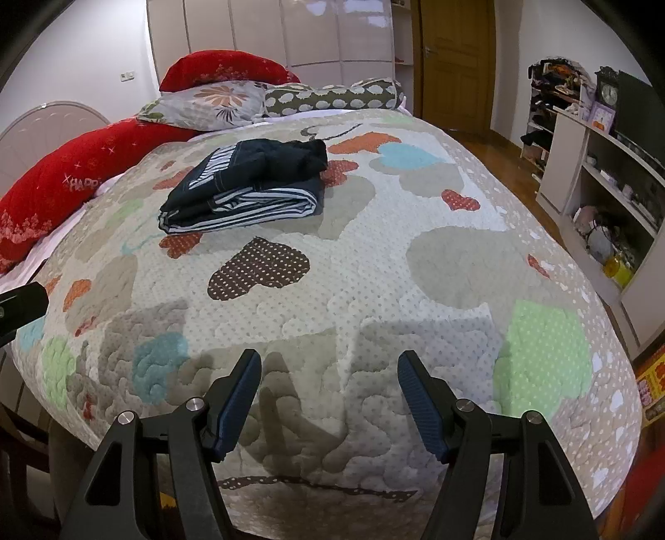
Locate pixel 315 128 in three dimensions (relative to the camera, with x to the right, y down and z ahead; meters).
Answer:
(-0.028, -0.318, 0.445)

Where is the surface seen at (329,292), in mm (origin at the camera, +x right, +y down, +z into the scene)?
(1, 4, 165)

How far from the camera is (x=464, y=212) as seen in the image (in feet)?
0.729

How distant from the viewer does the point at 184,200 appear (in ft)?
0.702

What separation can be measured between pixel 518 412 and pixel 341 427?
0.099 meters

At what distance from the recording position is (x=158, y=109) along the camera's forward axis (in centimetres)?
53.1

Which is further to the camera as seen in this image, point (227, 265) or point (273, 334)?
point (227, 265)

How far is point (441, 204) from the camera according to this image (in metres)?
0.232

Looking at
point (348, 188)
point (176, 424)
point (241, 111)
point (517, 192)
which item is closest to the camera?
point (176, 424)

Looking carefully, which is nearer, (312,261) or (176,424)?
(176,424)

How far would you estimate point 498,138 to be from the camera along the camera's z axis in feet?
6.670

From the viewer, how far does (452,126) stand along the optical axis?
2.218m

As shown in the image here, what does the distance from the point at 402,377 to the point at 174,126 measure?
92.1 cm

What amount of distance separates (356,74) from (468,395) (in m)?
2.266

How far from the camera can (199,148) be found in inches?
18.77

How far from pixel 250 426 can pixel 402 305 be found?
0.373 ft

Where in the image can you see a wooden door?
(457, 62)

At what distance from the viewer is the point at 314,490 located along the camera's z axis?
0.098 metres
